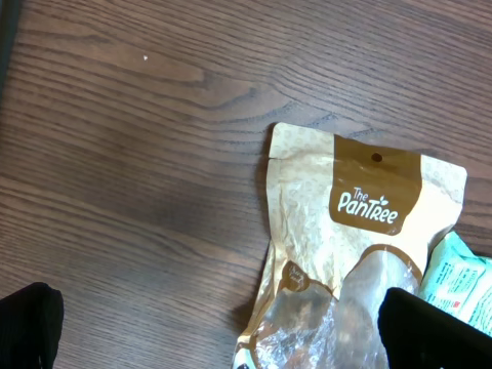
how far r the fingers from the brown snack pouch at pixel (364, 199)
The gap between the jaw tips and the brown snack pouch at pixel (364, 199) is about 17 centimetres.
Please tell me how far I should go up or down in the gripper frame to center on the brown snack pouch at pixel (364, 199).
For the arm to point straight at the brown snack pouch at pixel (364, 199), its up/down shift in the tool frame is 4 centimetres down.
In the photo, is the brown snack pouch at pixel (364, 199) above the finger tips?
Yes.
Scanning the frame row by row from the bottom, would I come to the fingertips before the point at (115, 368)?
No.
